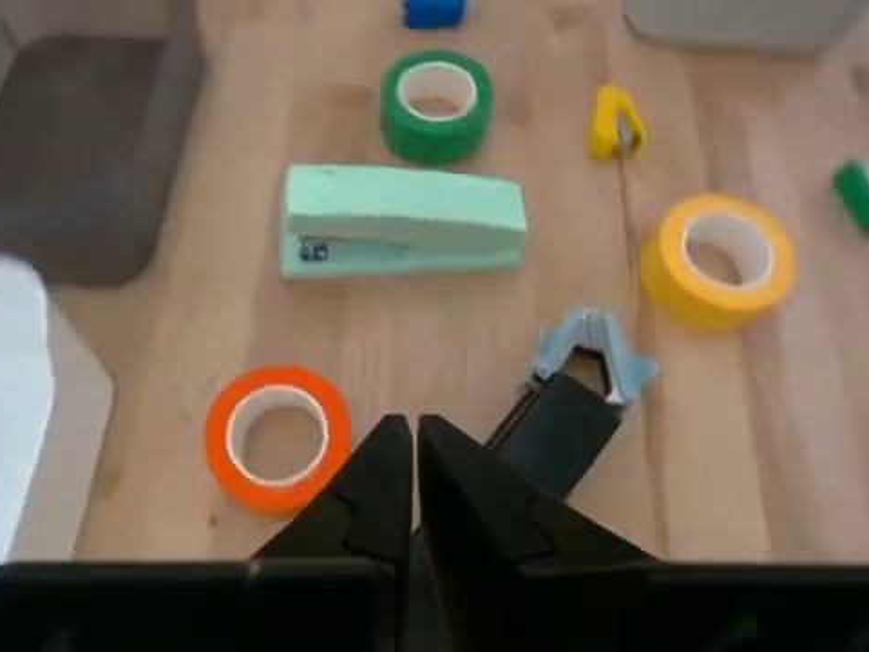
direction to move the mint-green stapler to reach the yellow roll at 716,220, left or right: right
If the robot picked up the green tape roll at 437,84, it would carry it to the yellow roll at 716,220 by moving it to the right in the frame.
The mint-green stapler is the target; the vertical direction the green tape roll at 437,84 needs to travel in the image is down.
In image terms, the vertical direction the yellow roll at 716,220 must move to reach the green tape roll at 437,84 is up.
